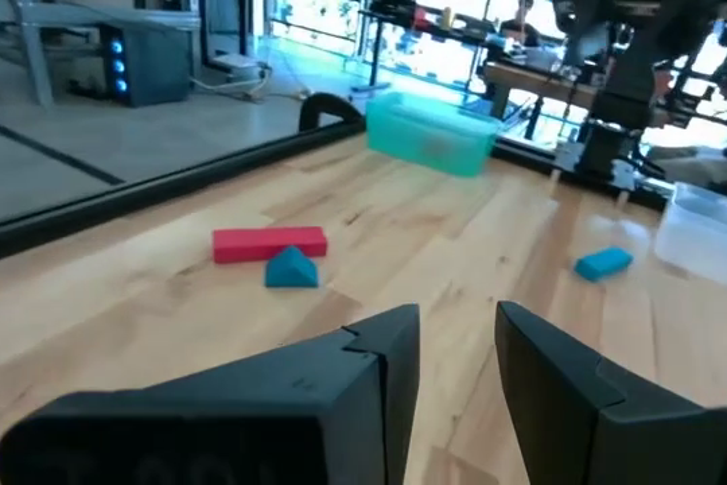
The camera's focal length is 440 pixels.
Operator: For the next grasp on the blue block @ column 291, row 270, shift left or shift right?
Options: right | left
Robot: left
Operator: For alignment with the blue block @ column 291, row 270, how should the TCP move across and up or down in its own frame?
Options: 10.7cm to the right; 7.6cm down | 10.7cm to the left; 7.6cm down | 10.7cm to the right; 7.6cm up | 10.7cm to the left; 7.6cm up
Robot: 10.7cm to the left; 7.6cm down
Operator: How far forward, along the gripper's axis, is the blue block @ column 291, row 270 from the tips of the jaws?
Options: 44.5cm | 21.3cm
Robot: 21.3cm
